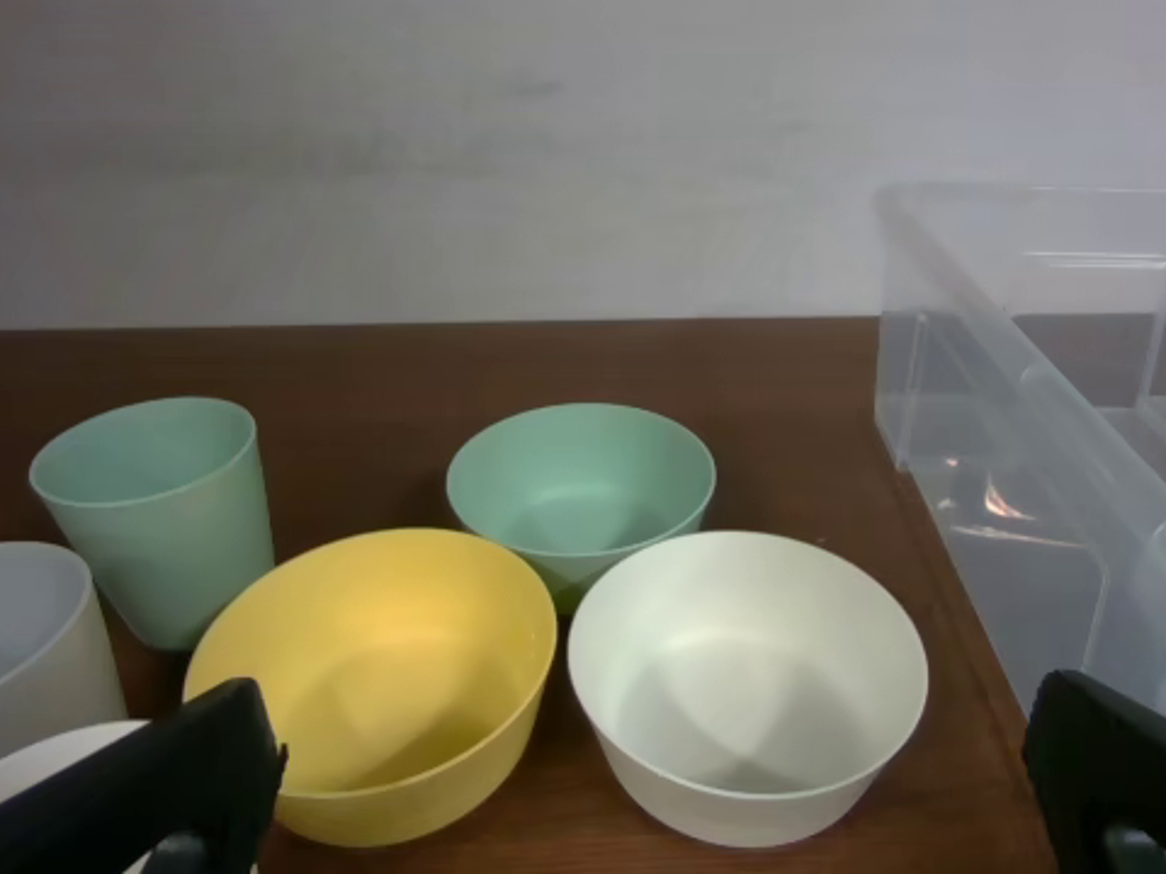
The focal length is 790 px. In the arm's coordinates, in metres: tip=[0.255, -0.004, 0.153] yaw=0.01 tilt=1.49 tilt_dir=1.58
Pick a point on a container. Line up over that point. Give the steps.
Container: at (13, 690)
Going straight down, the gripper lands: below the picture
Offset right in the picture ≈ -0.180 m
Offset up in the picture ≈ 0.088 m
Picture right, in the arm's axes = (cos(yaw), sin(yaw)) = (cos(0.01), sin(0.01)) = (1.000, 0.010)
Picture up, in the arm's axes = (-sin(yaw), cos(yaw)) = (-0.010, 1.000)
Move = offset right × picture right + offset up × picture up = -0.180 × (1.000, 0.010) + 0.088 × (-0.010, 1.000) = (-0.181, 0.086) m
Goal = tip + move = (0.255, -0.004) + (-0.181, 0.086) = (0.074, 0.082) m
Distance to move = √((-0.181)² + 0.086²) = 0.200 m
Lined up to begin with (within 0.02 m)? 0.200 ≥ 0.02, so no
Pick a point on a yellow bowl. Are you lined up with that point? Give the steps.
Yellow bowl: at (392, 632)
Going straight down, the gripper lands: below the picture
Offset right in the picture ≈ -0.106 m
Offset up in the picture ≈ 0.171 m
Picture right, in the arm's axes = (cos(yaw), sin(yaw)) = (cos(0.01), sin(0.01)) = (1.000, 0.010)
Picture up, in the arm's axes = (-sin(yaw), cos(yaw)) = (-0.010, 1.000)
Move = offset right × picture right + offset up × picture up = -0.106 × (1.000, 0.010) + 0.171 × (-0.010, 1.000) = (-0.108, 0.170) m
Goal = tip + move = (0.255, -0.004) + (-0.108, 0.170) = (0.147, 0.166) m
Distance to move = √((-0.108)² + 0.170²) = 0.201 m
Lined up (within 0.02 m)? 0.201 ≥ 0.02, so no
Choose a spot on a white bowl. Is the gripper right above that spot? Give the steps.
White bowl: at (746, 659)
Going straight down, the gripper lands: below the picture
Offset right in the picture ≈ 0.039 m
Offset up in the picture ≈ 0.163 m
Picture right, in the arm's axes = (cos(yaw), sin(yaw)) = (cos(0.01), sin(0.01)) = (1.000, 0.010)
Picture up, in the arm's axes = (-sin(yaw), cos(yaw)) = (-0.010, 1.000)
Move = offset right × picture right + offset up × picture up = 0.039 × (1.000, 0.010) + 0.163 × (-0.010, 1.000) = (0.037, 0.163) m
Goal = tip + move = (0.255, -0.004) + (0.037, 0.163) = (0.292, 0.159) m
Distance to move = √(0.037² + 0.163²) = 0.167 m
Lined up (within 0.02 m)? 0.167 ≥ 0.02, so no
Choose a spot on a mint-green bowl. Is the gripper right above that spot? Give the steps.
Mint-green bowl: at (586, 477)
Going straight down, the gripper lands: below the picture
Offset right in the picture ≈ -0.035 m
Offset up in the picture ≈ 0.282 m
Picture right, in the arm's axes = (cos(yaw), sin(yaw)) = (cos(0.01), sin(0.01)) = (1.000, 0.010)
Picture up, in the arm's axes = (-sin(yaw), cos(yaw)) = (-0.010, 1.000)
Move = offset right × picture right + offset up × picture up = -0.035 × (1.000, 0.010) + 0.282 × (-0.010, 1.000) = (-0.038, 0.282) m
Goal = tip + move = (0.255, -0.004) + (-0.038, 0.282) = (0.217, 0.278) m
Distance to move = √((-0.038)² + 0.282²) = 0.285 m
Lined up (within 0.02 m)? 0.285 ≥ 0.02, so no
